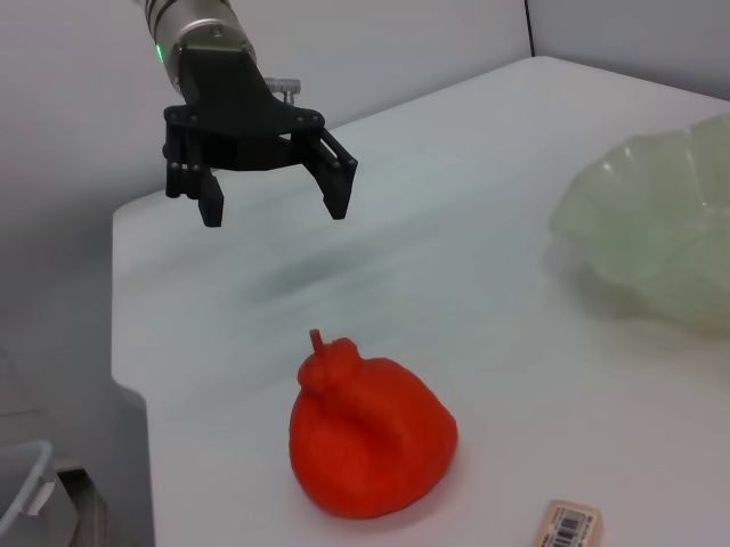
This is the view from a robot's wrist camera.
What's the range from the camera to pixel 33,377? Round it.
0.90 meters
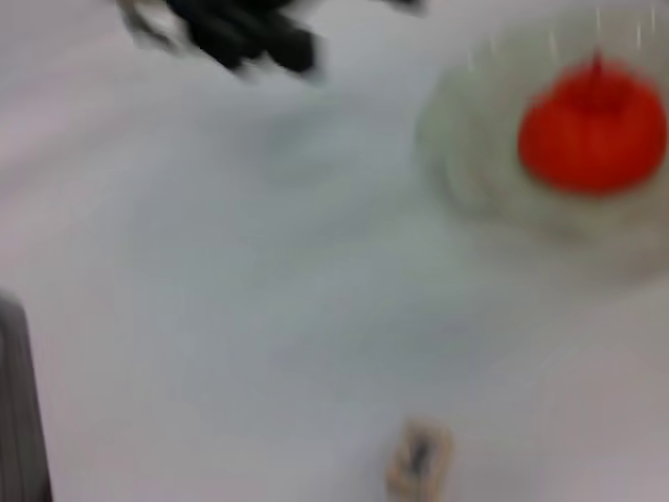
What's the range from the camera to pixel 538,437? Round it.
0.30 meters
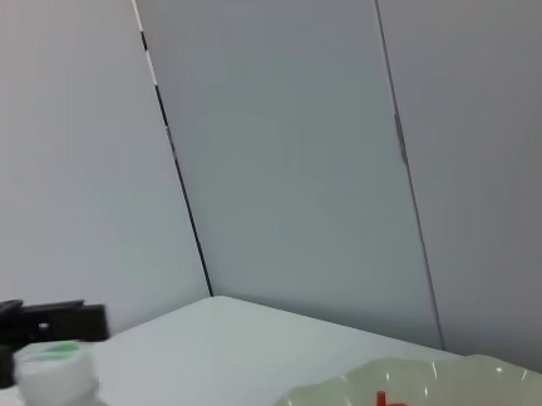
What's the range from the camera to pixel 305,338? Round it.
0.78 meters
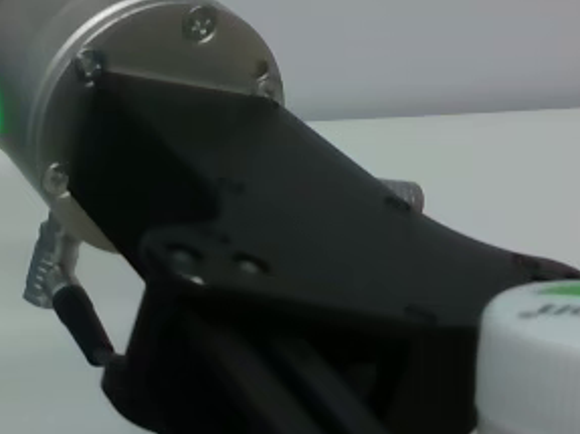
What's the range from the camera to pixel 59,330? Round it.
0.55 meters
